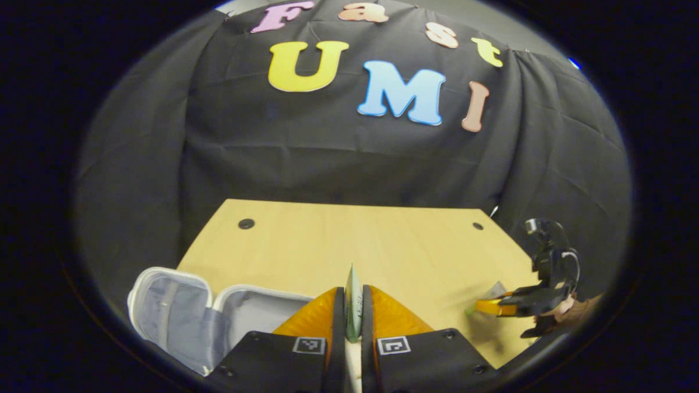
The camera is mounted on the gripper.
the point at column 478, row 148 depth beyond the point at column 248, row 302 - 60.5cm.
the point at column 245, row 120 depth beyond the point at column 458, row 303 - 40.2cm.
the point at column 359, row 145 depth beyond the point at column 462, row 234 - 19.0cm.
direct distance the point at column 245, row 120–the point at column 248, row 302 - 88.0cm.
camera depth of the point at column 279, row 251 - 46.3cm.
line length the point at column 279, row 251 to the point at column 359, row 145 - 63.9cm.
